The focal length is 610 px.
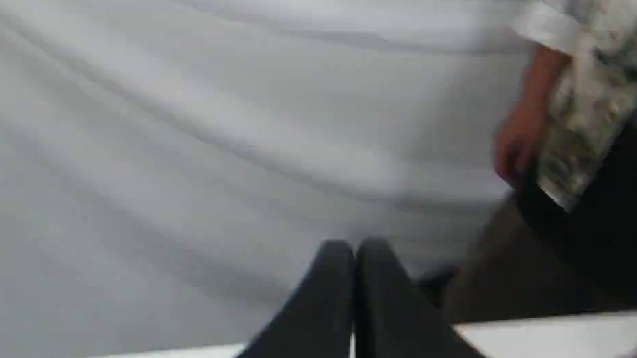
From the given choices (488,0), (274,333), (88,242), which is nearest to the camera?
(274,333)

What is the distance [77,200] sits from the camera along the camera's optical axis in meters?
0.89

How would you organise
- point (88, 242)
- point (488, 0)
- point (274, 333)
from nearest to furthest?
point (274, 333)
point (488, 0)
point (88, 242)

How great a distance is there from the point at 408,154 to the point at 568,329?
28.3 cm

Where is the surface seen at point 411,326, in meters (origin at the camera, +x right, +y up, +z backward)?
(0.013, -0.020, -0.084)

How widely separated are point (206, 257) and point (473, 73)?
47.9 centimetres

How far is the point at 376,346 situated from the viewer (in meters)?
0.08

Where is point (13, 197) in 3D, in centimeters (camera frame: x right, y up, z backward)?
(-42.2, -2.5, -88.7)

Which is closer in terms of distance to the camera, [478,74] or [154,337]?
[478,74]

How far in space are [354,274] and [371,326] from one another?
0.053ft

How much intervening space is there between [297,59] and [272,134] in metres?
0.11

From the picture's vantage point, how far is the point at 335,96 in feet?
2.47

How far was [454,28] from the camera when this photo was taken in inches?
26.82

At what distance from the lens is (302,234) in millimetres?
916

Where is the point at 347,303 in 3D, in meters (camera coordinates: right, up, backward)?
(0.004, -0.018, -0.092)

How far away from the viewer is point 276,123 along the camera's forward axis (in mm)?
782

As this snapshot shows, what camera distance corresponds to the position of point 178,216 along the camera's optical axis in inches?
35.42

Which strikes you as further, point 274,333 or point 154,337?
point 154,337

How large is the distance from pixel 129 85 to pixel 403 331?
0.74 metres

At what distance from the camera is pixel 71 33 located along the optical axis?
737 millimetres

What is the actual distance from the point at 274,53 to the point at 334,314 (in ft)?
2.17

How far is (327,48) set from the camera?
2.343 ft
